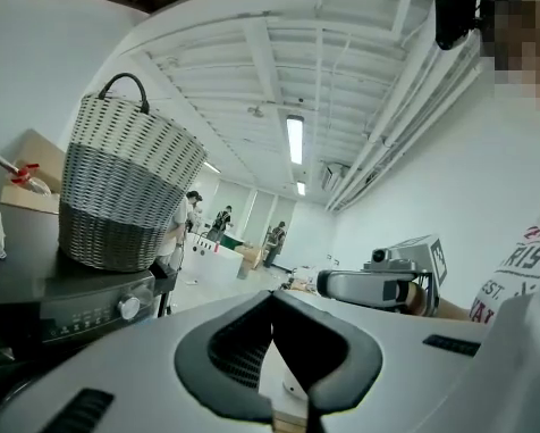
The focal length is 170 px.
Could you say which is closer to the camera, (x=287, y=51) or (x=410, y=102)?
(x=410, y=102)

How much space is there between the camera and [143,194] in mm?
364

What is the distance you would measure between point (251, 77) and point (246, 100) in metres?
0.40

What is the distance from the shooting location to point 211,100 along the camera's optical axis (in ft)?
7.26

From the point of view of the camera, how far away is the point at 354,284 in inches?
5.69

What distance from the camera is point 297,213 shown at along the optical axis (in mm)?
4666

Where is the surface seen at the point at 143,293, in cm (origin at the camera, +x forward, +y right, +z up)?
(38.7, -34.6, -21.6)

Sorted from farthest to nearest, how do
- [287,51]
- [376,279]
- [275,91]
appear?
[275,91]
[287,51]
[376,279]

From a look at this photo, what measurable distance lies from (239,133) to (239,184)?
1.88 m

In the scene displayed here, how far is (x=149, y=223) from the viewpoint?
0.41 meters

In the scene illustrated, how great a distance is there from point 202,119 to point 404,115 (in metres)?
3.11

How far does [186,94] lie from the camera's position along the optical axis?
218.0 cm

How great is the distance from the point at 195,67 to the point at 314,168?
2.77 m

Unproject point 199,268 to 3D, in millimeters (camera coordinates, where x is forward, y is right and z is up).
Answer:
(3023, -1325, -991)

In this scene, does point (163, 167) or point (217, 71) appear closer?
point (163, 167)

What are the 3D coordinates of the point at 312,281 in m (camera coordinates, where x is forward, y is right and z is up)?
(2.636, 0.682, -1.043)

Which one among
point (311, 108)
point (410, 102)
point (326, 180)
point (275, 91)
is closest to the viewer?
point (410, 102)

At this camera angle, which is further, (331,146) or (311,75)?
(331,146)

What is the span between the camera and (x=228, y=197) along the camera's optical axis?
4.71 metres

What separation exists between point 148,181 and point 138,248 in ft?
0.62

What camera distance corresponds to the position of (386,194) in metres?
2.07

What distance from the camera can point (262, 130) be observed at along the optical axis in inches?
105.27

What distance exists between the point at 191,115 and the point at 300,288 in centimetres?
336.5
